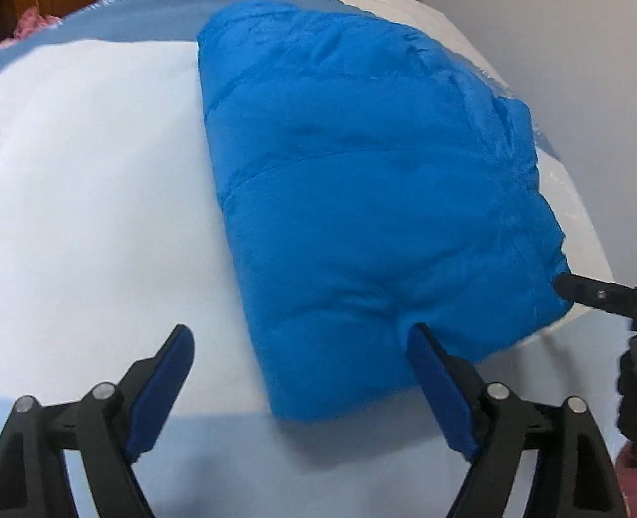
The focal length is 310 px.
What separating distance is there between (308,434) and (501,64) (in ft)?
5.390

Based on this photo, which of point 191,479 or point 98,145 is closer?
point 191,479

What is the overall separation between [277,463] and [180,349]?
0.099m

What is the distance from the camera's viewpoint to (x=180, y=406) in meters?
0.141

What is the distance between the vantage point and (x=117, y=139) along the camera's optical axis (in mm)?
188

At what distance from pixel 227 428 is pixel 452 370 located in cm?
12.2

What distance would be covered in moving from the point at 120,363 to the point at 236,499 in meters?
0.098

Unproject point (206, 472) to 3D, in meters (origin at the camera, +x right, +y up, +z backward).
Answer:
(-0.058, -0.115, -0.130)

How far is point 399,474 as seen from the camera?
0.164 m

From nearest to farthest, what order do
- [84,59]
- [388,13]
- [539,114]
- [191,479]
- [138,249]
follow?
[191,479], [138,249], [84,59], [388,13], [539,114]

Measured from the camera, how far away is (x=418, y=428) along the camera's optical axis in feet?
0.600

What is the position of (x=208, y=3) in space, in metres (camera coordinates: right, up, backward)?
(-0.152, 0.365, -0.312)

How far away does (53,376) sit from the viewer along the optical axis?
117 mm

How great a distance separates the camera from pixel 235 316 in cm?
17.3

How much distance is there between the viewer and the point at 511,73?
3.394ft

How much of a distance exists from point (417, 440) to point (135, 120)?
1.046 feet

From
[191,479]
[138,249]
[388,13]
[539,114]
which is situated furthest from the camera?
[539,114]

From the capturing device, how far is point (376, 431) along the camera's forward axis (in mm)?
173

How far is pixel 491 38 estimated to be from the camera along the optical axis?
1.090 meters

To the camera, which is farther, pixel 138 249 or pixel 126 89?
pixel 126 89

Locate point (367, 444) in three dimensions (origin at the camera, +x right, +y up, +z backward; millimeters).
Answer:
(32, -115, -167)

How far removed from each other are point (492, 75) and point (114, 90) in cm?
87.3

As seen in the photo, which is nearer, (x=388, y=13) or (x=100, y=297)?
(x=100, y=297)
